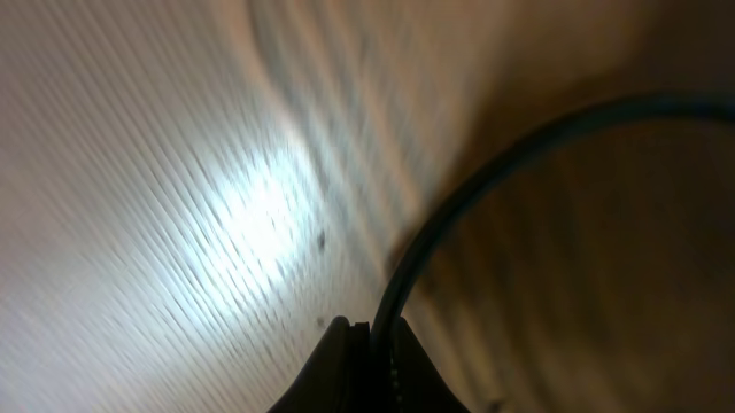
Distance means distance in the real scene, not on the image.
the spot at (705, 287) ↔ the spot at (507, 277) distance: 48 millimeters.
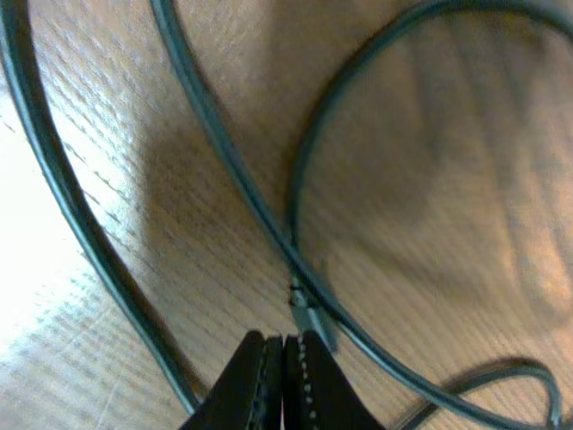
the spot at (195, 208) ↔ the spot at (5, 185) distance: 44 millimeters.
